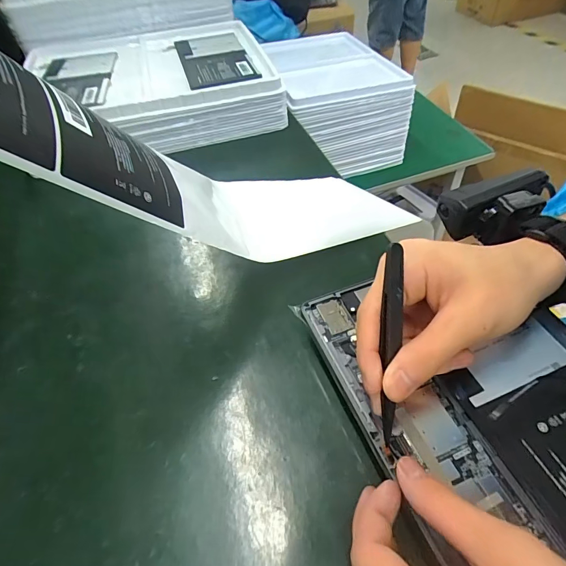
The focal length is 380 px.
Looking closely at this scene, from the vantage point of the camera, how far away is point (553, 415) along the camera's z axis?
0.767 feet

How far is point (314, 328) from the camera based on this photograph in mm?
276

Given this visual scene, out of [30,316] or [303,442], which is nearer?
[303,442]

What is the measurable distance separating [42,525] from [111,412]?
0.239 feet

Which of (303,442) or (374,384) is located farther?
(303,442)

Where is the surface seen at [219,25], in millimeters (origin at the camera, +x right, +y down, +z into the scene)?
(-99, -401, 590)

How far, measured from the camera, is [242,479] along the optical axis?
241mm

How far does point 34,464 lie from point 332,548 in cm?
20.1

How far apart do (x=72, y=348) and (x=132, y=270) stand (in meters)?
0.084

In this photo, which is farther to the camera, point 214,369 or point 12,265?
point 12,265

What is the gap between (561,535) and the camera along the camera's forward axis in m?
0.194

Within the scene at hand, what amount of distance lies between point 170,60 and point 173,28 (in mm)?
103

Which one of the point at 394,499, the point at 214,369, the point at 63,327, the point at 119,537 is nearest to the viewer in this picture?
the point at 394,499

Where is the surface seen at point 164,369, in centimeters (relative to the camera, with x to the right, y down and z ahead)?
(-9.2, 6.7, 29.6)

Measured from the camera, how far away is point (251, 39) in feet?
1.800

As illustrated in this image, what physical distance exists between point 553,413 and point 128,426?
0.917 ft

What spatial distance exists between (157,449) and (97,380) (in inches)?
2.99

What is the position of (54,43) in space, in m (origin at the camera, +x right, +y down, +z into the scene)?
(-0.340, -0.356, 0.562)

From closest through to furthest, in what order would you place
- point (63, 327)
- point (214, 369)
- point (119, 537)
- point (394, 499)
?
point (394, 499)
point (119, 537)
point (214, 369)
point (63, 327)

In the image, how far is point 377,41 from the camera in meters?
1.625

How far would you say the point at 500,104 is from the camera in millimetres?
1066

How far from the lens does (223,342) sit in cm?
30.2

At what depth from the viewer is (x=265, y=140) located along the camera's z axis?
505mm
